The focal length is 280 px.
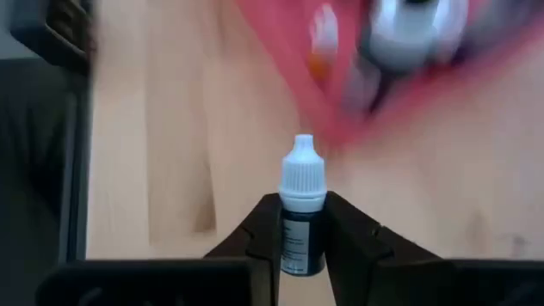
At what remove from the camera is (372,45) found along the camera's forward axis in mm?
118

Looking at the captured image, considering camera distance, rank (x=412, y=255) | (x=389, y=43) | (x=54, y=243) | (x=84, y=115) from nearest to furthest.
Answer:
(x=412, y=255) < (x=389, y=43) < (x=54, y=243) < (x=84, y=115)

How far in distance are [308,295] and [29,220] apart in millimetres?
192

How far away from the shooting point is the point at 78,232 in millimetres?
184

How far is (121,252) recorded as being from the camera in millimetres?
181

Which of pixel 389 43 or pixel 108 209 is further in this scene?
pixel 108 209

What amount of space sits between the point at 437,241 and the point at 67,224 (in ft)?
0.795

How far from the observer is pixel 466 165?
18.9 centimetres

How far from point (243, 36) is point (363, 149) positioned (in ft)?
0.423

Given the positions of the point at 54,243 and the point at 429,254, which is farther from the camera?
the point at 54,243

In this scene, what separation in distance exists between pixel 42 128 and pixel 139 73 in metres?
0.080

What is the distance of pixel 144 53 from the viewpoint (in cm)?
22.6

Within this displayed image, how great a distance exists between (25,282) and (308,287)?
179 mm

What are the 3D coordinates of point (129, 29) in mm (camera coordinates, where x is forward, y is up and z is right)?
(234, 104, -120)

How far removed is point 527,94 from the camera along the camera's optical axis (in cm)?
19.6

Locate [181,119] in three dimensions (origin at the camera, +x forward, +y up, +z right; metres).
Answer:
(0.208, 0.025, -0.067)

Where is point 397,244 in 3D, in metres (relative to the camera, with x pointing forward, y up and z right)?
(0.065, -0.021, 0.029)

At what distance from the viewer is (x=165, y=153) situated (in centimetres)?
20.0

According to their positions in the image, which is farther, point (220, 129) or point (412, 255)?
point (220, 129)

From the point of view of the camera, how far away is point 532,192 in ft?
0.588

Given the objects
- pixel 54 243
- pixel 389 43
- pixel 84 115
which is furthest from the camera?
pixel 84 115

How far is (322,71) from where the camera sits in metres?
0.168

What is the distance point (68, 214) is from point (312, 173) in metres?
0.182
